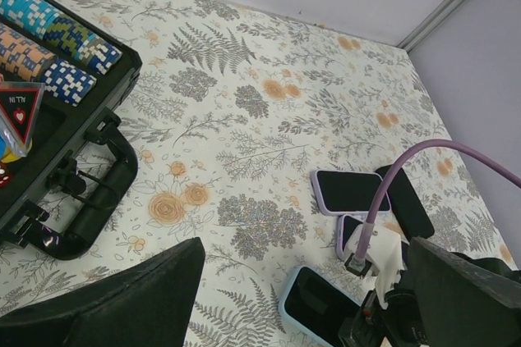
Operator: Please say distance from gripper finger tip until the black phone seen at column 343, row 189.
A) 45.6 in
B) 27.5 in
C) 16.6 in
D) 10.0 in
Robot: C
Operator: Teleop check — nudging the hand 7.3 in forward, would it still be short of the phone case seen at column 285, row 316?
A) Yes
B) No
Robot: B
Operator: distance left right from fingers to the phone case seen at column 285, row 316?
A) left by 1.0 in
B) right by 1.0 in
Robot: A
